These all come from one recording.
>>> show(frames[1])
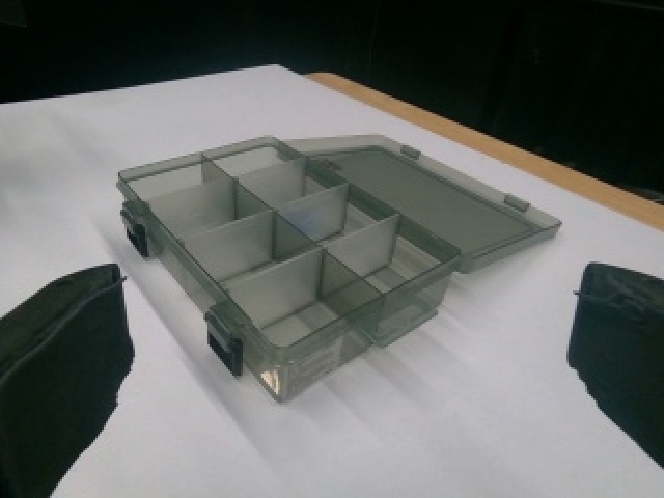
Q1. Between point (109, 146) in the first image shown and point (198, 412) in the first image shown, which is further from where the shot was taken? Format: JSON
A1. {"estimate": "point (109, 146) in the first image shown"}

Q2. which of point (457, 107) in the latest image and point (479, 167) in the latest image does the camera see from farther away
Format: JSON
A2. {"estimate": "point (457, 107) in the latest image"}

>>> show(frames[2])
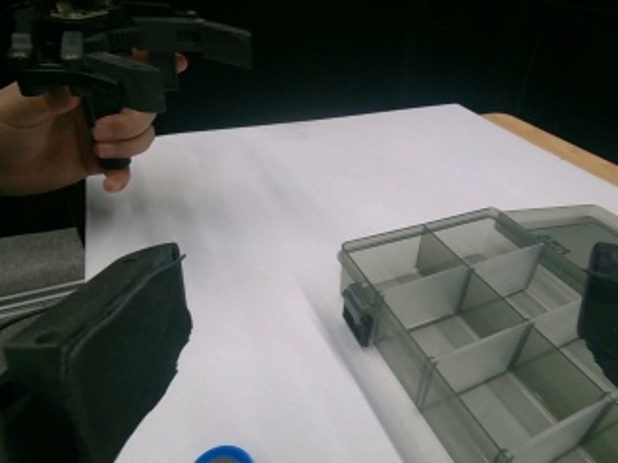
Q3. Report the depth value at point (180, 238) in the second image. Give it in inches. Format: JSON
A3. {"estimate_in": 13.3}

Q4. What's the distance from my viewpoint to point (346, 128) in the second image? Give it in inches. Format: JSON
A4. {"estimate_in": 21.1}

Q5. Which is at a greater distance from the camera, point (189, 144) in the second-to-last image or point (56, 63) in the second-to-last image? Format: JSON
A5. {"estimate": "point (56, 63) in the second-to-last image"}

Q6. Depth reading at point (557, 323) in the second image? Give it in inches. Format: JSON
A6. {"estimate_in": 8.9}

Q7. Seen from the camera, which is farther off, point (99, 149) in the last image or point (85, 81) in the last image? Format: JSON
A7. {"estimate": "point (99, 149) in the last image"}

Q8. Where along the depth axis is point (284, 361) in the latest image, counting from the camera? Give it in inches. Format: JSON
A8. {"estimate_in": 9.6}

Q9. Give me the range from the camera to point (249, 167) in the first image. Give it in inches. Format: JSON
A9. {"estimate_in": 14.6}

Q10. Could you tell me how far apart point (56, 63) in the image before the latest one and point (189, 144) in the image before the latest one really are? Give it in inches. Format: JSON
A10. {"estimate_in": 23.4}

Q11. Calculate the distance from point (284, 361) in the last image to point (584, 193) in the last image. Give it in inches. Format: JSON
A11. {"estimate_in": 14.2}

